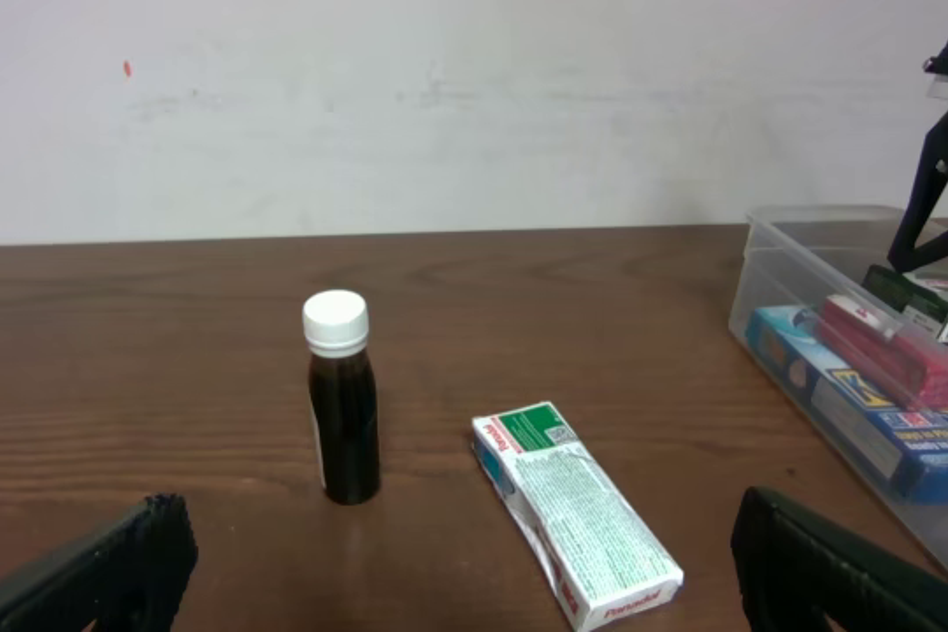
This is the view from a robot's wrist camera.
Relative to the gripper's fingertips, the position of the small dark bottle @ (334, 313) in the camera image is higher.
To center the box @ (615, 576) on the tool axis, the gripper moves 2.8 inches to the right and 5.2 inches down.
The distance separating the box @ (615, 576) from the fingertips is 7.0 inches.
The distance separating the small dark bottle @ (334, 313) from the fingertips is 6.9 inches.
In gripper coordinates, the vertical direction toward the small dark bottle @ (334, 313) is down.
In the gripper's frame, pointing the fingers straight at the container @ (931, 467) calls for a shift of 9.3 inches to the right and 4.6 inches down.
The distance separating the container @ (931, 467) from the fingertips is 11.9 inches.
